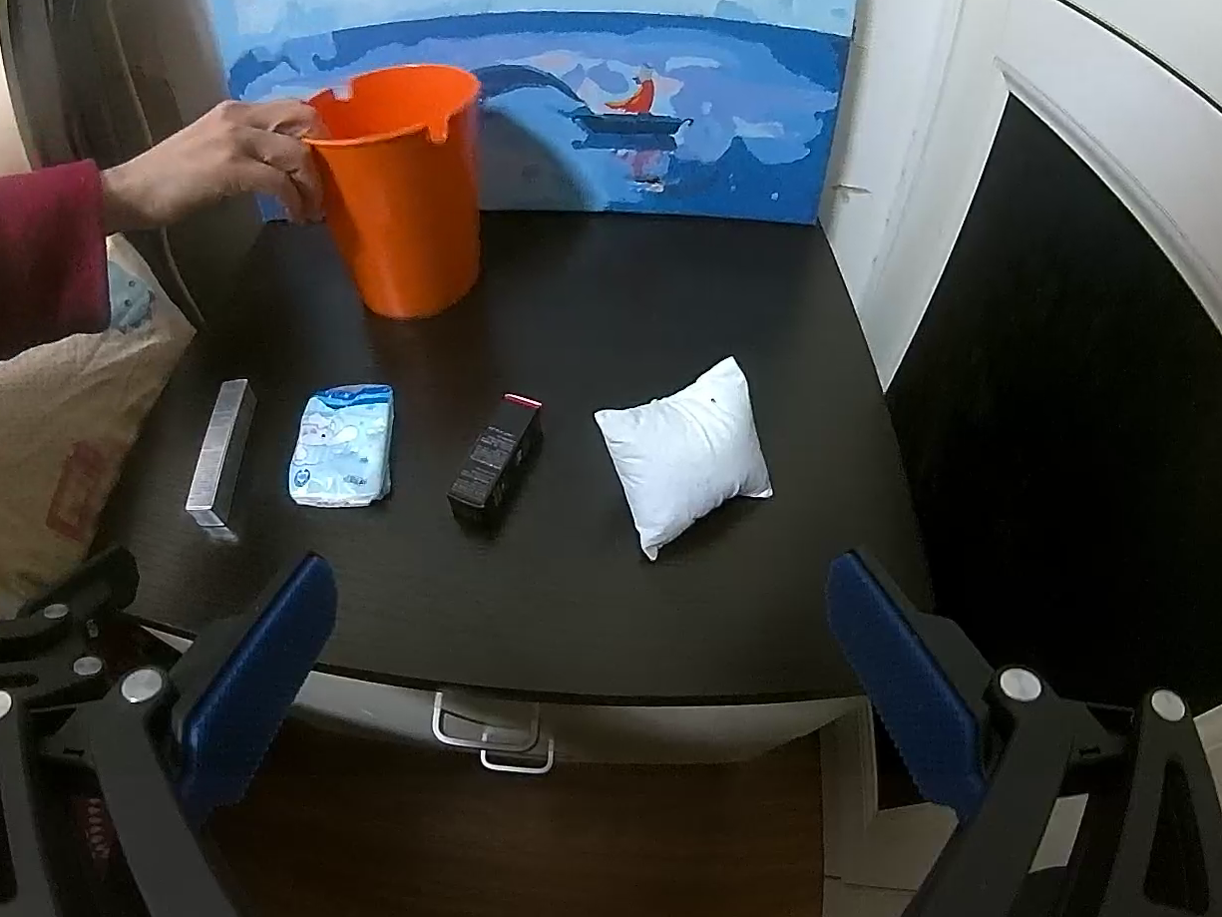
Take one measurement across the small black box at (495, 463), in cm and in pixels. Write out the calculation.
Real span ≈ 7.6 cm
Edge pixels: (462, 521), (532, 400)
Span in pixels = sqrt((532 - 462)^2 + (521 - 400)^2) = 140 px
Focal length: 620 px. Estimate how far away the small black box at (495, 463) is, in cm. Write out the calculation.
Distance from the camera = focal length * real span / span in pixels = 620 * 7.6 / 140 = 33.7 cm
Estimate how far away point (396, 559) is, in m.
0.300
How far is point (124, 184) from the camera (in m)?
0.237
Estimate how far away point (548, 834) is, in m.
0.576
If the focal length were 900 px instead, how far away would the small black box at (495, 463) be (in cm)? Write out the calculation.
Distance from the camera = focal length * real span / span in pixels = 900 * 7.6 / 140 = 48.9 cm
